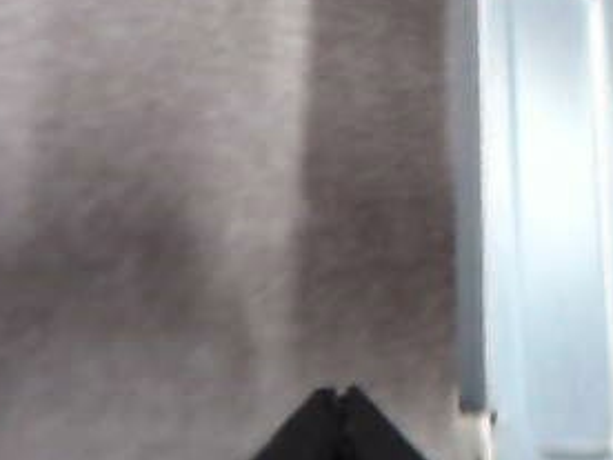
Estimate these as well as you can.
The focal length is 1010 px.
In this image, pixel (416, 285) is behind pixel (471, 187) by roughly 69 mm.
The estimated depth of pixel (516, 234) from the camera is 125 mm.
Ranking pixel (400, 210) and pixel (189, 358) by depth, the farther comes out as pixel (400, 210).
Pixel (192, 134) has a depth from the camera of 171 mm.
Between pixel (287, 110) and pixel (192, 134), the distance is 21 mm.
A string stretched from pixel (516, 234) to pixel (416, 285) would measure 70 mm.
The z-distance from the camera to pixel (287, 110) is 183 mm.
